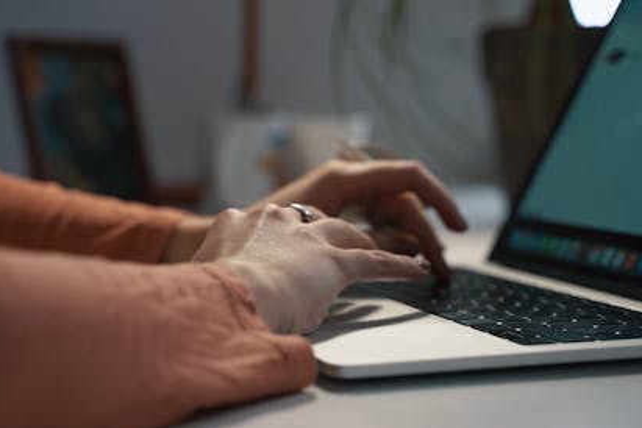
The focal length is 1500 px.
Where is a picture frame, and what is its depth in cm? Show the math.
Position in the image: (80, 114)
Edge pixels: (33, 36), (125, 199)
Size in pixels = √((125 − 33)² + (199 − 36)²) = 187 px
Actual size ≈ 23.0 cm
Distance = focal length × actual size / size in pixels = 1500 × 23.0 / 187 = 184.5 cm
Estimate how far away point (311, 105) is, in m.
2.223
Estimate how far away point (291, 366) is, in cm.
101.0
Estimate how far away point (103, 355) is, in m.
0.943
